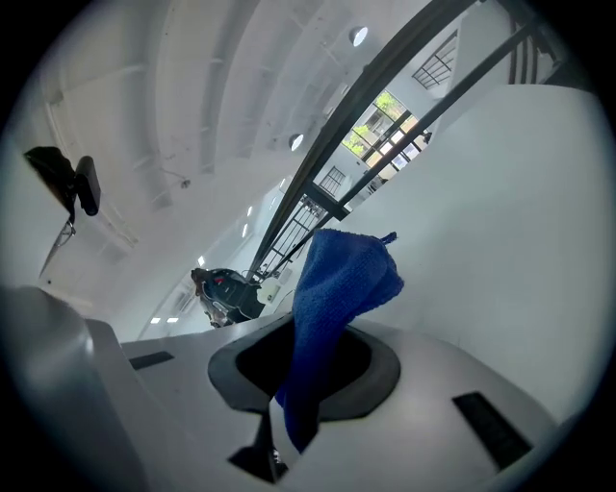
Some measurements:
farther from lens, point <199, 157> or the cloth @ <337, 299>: Point <199, 157>
